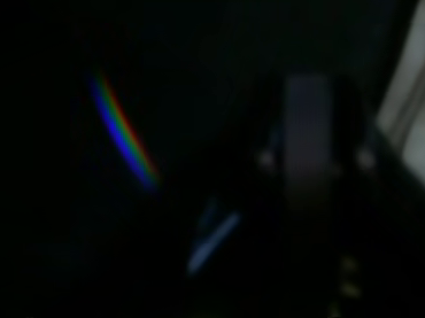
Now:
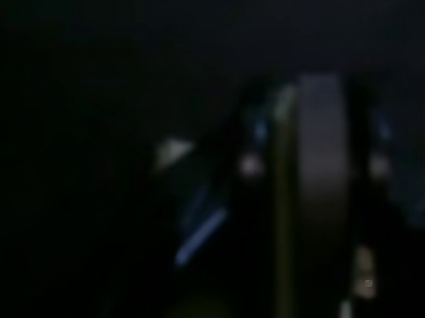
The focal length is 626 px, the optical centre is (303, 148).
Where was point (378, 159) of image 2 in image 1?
on the gripper
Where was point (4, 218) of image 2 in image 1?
out of view
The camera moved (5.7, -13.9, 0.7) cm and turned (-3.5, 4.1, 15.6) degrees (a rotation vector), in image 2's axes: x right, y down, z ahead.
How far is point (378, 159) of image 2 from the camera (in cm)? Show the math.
In image 1: it moves with the camera, so can't triangulate
Depth ≈ 9.0 cm
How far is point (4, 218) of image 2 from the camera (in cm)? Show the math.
In image 1: out of view, so can't triangulate
Depth ≈ 18.6 cm
